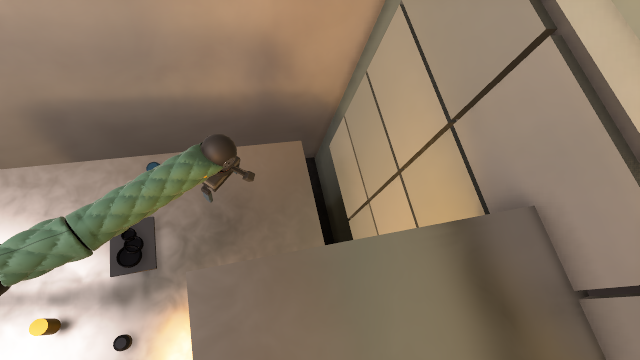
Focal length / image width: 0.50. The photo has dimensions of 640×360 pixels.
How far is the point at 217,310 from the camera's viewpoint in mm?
300

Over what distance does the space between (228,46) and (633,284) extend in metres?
1.18

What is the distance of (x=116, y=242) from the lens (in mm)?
969

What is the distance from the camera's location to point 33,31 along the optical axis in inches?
36.89

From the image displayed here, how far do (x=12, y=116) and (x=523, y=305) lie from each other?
166.8cm

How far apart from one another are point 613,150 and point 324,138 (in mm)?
1657

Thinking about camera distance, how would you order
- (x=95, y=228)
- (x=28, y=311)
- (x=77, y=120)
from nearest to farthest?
(x=95, y=228), (x=28, y=311), (x=77, y=120)

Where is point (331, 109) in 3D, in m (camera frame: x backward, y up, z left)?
(-1.679, 0.360, -0.059)

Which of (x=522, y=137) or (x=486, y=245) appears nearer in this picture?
(x=486, y=245)

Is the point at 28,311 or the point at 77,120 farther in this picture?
the point at 77,120

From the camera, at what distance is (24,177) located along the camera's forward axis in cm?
99.5

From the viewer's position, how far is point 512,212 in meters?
0.41

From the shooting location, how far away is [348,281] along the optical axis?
1.101 feet

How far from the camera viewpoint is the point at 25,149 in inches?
56.24

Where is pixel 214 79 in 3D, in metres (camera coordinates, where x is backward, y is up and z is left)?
(-1.284, 0.393, 0.413)

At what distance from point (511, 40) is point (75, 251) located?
2.667 feet

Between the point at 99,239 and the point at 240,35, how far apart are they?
2.554 ft

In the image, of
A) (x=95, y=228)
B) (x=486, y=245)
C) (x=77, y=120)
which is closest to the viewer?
(x=486, y=245)

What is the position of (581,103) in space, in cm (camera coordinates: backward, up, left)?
(-35.4, 8.2, -28.2)

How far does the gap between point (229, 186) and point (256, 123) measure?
608 millimetres

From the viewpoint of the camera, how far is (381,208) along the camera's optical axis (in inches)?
33.42

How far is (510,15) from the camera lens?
0.42 metres

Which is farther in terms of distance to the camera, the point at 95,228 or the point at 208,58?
the point at 208,58
